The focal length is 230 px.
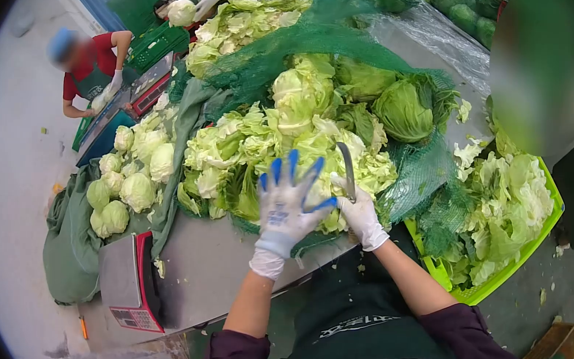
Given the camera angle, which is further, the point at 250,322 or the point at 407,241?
the point at 407,241

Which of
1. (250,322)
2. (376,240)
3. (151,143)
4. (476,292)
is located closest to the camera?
(250,322)

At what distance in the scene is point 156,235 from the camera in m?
0.62

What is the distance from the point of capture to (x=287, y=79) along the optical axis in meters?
0.49

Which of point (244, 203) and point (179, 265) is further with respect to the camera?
point (179, 265)

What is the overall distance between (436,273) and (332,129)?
45.1 cm

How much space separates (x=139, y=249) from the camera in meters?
0.56

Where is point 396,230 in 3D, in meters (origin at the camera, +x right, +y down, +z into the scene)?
(0.294, 0.138, 0.546)

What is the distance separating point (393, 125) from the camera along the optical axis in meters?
0.44

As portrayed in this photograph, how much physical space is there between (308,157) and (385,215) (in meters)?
0.21

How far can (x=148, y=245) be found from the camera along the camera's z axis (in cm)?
60.9

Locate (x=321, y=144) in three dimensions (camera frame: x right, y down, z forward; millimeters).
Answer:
(82, -83, 525)

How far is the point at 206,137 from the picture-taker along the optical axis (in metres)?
0.59

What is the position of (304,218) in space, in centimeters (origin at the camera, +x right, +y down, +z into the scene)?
(2.7, 6.2, 35.5)

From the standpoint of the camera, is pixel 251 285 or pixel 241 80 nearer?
pixel 251 285

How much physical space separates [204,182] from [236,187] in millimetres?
100

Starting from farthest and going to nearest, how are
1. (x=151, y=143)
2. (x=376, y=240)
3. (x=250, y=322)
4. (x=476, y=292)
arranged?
(x=151, y=143) → (x=476, y=292) → (x=376, y=240) → (x=250, y=322)

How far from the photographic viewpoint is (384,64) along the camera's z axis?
15.53 inches

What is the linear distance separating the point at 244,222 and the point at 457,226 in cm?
48.4

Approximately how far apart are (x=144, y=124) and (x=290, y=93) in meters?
0.84

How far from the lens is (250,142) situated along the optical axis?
0.54 m

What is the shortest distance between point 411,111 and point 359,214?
0.24m

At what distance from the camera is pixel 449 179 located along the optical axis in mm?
382
